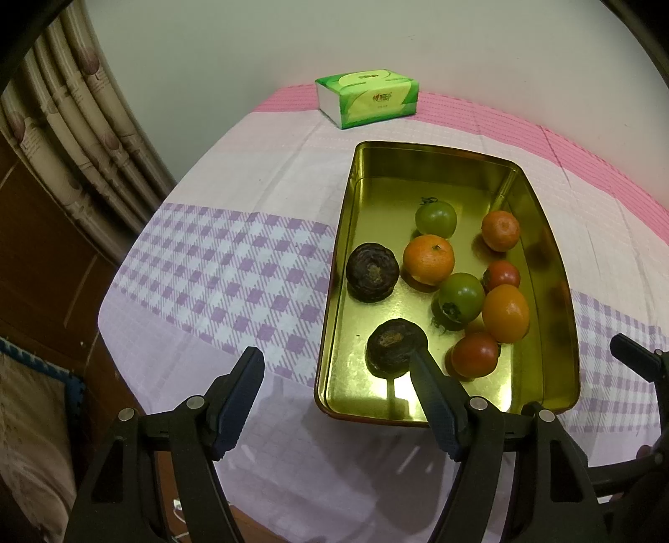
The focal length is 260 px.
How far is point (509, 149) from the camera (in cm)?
28.3
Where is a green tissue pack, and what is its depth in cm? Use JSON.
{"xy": [356, 98], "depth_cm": 28.2}
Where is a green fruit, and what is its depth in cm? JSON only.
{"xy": [460, 296], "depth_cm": 15.9}
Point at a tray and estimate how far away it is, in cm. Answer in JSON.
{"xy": [391, 176], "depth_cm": 25.3}
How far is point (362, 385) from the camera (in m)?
0.17
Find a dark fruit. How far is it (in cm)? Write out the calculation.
Location: (372, 268)
Endpoints: (347, 261), (394, 284)
Size in the image = sqrt((394 - 347)**2 + (284 - 261)**2) = 52 px
Physical size ~ 3.8 cm
Depth = focal length * physical size / size in the image = 260 * 3.8 / 52 = 19.0 cm
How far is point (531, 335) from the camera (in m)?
0.17
